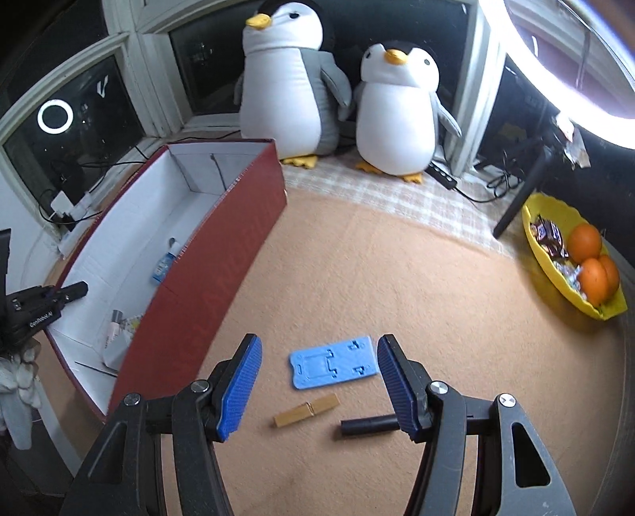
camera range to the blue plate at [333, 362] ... 0.214 metres
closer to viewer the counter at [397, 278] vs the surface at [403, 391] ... the surface at [403, 391]
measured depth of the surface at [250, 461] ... 0.172 metres
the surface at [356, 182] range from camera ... 0.346 metres
